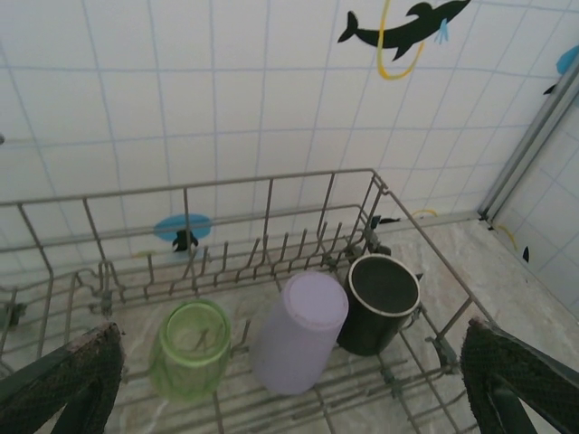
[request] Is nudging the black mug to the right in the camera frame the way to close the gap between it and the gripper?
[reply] no
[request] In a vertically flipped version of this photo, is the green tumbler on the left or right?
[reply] left
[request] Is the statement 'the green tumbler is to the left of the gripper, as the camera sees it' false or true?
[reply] true
